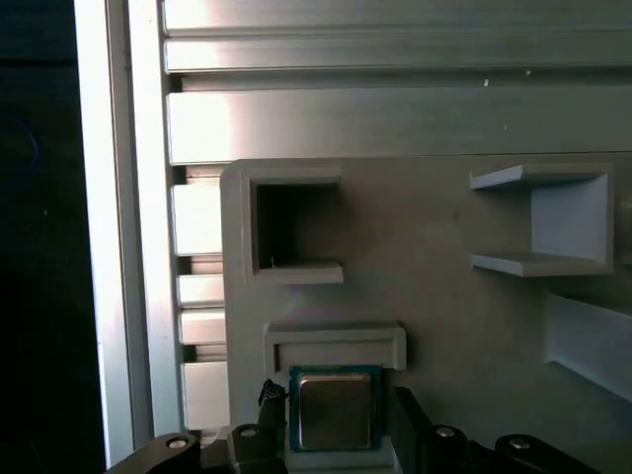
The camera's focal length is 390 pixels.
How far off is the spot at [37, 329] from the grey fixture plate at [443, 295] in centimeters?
It comes to 117.0 centimeters.
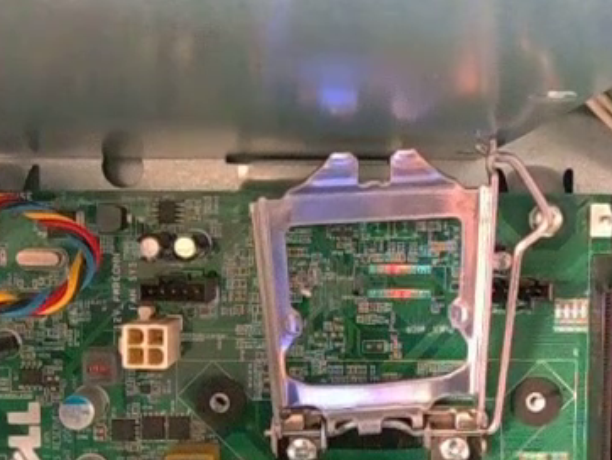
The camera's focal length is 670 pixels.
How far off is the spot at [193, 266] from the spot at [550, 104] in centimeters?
It comes to 9.3 centimeters.
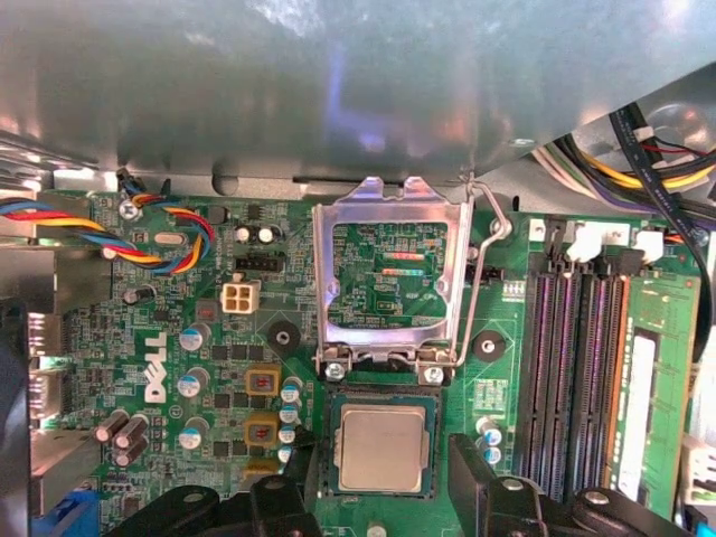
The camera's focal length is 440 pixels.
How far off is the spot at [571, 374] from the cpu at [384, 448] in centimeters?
It comes to 7.4 centimeters.
